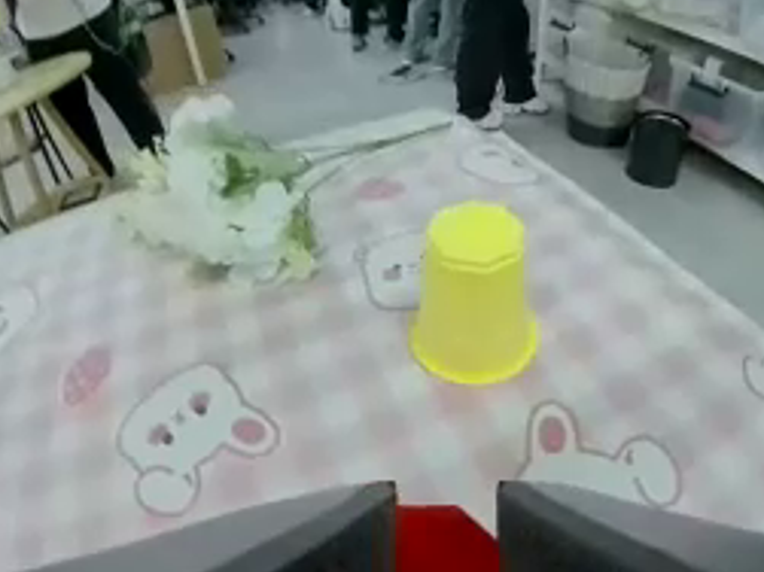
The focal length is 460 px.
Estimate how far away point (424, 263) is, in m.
0.221
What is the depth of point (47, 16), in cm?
117.7
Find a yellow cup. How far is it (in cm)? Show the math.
Position in the image: (473, 336)
Edges: (474, 205), (474, 384)
Size in pixels = 384 − 205 = 179 px
True size ≈ 9.4 cm
Distance from the camera = focal length × true size / size in pixels = 460 × 9.4 / 179 = 24.2 cm
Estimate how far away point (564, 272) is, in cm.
30.3
